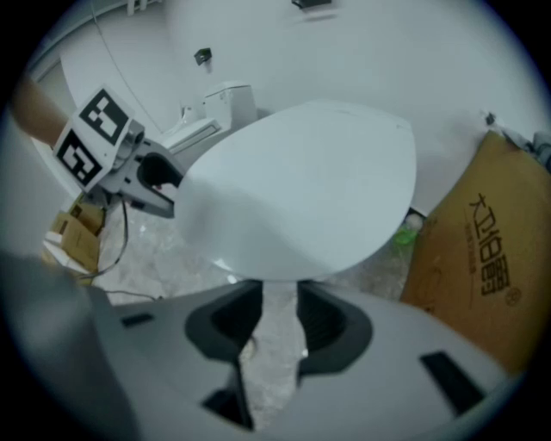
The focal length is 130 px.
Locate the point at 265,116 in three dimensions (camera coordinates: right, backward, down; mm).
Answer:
(-101, -855, -769)

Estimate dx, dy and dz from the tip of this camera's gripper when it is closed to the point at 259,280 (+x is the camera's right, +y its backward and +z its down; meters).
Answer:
(-0.010, 0.002, 0.003)

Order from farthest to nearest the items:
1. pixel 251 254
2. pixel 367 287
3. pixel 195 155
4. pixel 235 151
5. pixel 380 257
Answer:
pixel 195 155, pixel 380 257, pixel 367 287, pixel 235 151, pixel 251 254

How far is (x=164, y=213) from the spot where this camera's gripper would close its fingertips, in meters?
0.168

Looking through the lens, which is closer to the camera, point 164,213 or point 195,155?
point 164,213

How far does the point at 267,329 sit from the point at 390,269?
59.8 centimetres

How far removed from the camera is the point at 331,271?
0.333ft

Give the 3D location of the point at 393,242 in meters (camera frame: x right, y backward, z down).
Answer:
(0.596, -0.538, 0.139)

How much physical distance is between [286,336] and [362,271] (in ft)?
1.353

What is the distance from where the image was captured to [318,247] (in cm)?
11.2

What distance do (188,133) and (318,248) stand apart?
0.842 meters

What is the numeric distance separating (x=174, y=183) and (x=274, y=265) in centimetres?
22.4

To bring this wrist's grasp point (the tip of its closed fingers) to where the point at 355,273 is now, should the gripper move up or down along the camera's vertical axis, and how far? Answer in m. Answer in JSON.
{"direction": "down", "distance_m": 0.197}

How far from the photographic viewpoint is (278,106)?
72.7cm

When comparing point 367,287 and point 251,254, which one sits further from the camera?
point 367,287

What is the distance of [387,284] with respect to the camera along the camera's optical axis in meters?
0.430

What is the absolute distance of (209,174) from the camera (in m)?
0.175

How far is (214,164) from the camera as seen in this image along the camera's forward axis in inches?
7.45

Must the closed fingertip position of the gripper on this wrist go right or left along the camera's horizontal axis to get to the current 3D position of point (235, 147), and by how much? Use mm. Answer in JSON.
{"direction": "left", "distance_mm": 71}

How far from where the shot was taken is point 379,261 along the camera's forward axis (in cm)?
49.6

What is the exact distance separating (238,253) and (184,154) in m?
0.732

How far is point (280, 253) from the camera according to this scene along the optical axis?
0.113 metres

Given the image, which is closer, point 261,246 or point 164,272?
point 261,246

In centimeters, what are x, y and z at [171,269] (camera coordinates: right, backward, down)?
(-59.5, -56.8, 29.6)

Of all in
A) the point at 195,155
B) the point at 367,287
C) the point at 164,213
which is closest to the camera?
the point at 164,213

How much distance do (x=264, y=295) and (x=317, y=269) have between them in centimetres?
48.3

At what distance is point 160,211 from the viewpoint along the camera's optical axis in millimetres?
141
